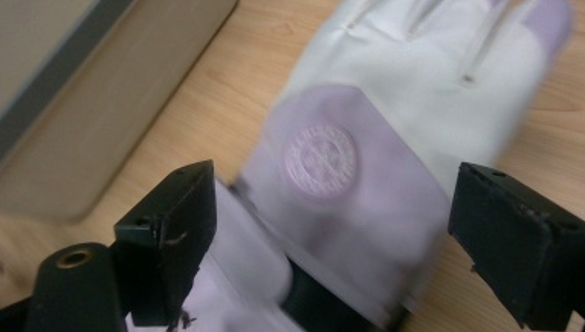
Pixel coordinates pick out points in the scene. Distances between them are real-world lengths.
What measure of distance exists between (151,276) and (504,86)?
128 millimetres

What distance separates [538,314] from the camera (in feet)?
0.214

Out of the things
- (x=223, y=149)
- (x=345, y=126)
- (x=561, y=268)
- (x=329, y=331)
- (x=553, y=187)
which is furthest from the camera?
(x=223, y=149)

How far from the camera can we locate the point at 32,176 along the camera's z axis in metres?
0.204

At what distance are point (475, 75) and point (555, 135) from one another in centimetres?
8.9

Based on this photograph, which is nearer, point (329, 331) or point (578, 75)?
point (329, 331)

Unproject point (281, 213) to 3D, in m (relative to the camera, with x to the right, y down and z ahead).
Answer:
(-0.004, 0.018, 0.126)

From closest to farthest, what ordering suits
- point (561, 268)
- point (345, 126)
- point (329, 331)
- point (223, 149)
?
point (561, 268), point (329, 331), point (345, 126), point (223, 149)

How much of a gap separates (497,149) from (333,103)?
2.44 inches

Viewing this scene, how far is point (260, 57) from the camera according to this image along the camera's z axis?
262 mm

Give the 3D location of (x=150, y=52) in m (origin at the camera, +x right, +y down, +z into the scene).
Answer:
(-0.101, -0.080, 0.238)

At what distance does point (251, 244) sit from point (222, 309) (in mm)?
25

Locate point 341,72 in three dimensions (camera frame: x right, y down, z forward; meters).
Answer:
(0.021, -0.039, 0.138)

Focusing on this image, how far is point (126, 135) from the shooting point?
24.8 cm

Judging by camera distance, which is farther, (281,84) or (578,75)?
(281,84)

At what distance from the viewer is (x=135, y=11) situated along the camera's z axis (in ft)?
0.704

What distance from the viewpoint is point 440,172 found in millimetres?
119

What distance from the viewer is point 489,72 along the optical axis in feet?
0.397

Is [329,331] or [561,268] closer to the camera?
[561,268]

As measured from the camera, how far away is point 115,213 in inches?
9.60

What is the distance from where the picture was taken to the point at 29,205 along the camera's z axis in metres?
0.214

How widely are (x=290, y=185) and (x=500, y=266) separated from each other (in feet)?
0.241

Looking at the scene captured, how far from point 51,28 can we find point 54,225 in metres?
0.208
